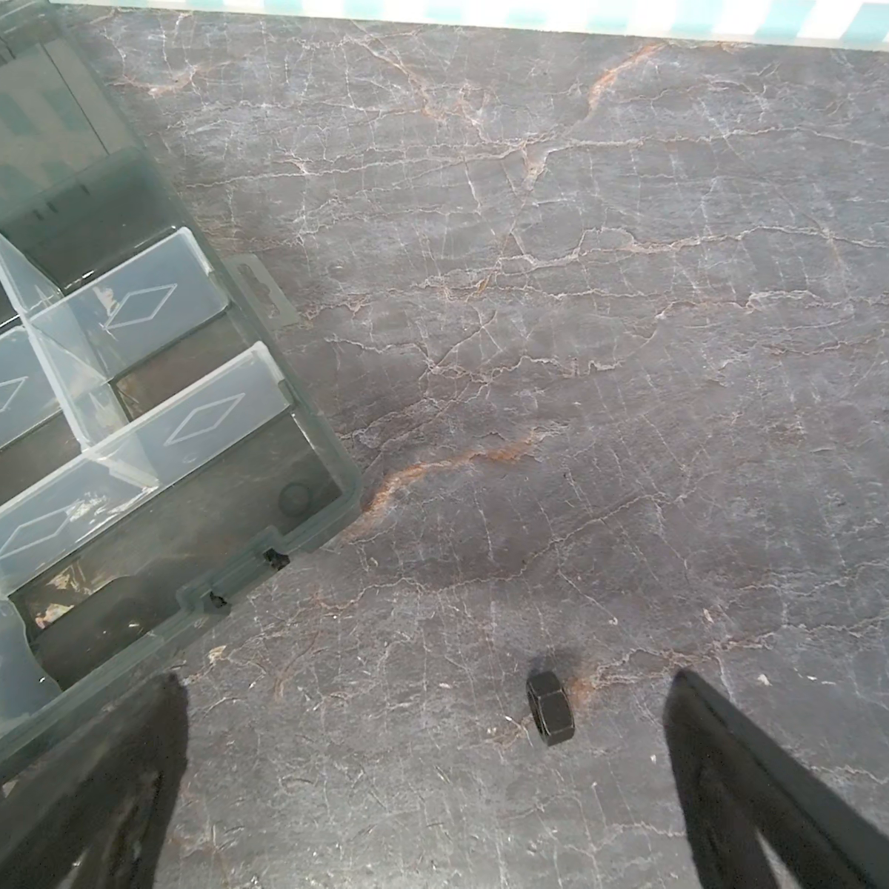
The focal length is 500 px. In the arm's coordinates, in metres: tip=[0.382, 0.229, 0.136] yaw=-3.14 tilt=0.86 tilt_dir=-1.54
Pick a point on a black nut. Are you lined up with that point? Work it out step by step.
Black nut: at (551, 707)
Spot straight below the gripper: (428, 673)
Offset right in the image ~ 0.046 m
Offset up in the image ~ -0.010 m
Image right, in the arm's axes = (cos(yaw), sin(yaw)) = (cos(-3.14), sin(-3.14)) = (-1.000, -0.002)
Image up, in the arm's axes = (-sin(yaw), cos(yaw)) = (0.002, -1.000)
Move = offset right * image right + offset up * image up = 0.046 * (-1.000, -0.002) + (-0.010) * (0.002, -1.000) = (-0.046, 0.010) m
Goal = tip + move = (0.382, 0.229) + (-0.046, 0.010) = (0.336, 0.239) m
Length of the move = sqrt((-0.046)**2 + 0.010**2) = 0.047 m
Lined up (within 0.02 m)? 0.047 >= 0.02, so no
